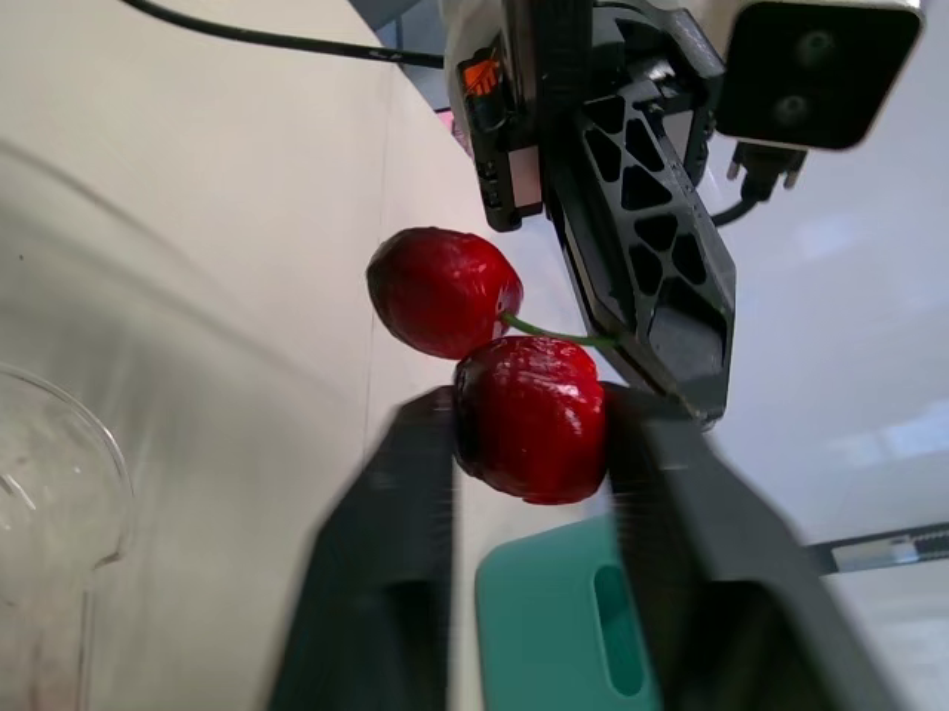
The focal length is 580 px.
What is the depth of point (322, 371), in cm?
36.1
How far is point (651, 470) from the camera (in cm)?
7.3
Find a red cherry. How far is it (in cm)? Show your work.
Location: (528, 391)
Endpoints: (529, 336), (529, 501)
Size in the image = 501 - 336 = 165 px
Real size ≈ 2.7 cm
Depth = focal length * real size / size in the image = 580 * 2.7 / 165 = 9.5 cm
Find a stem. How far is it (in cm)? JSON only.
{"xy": [601, 341], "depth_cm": 11.4}
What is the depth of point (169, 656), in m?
0.23
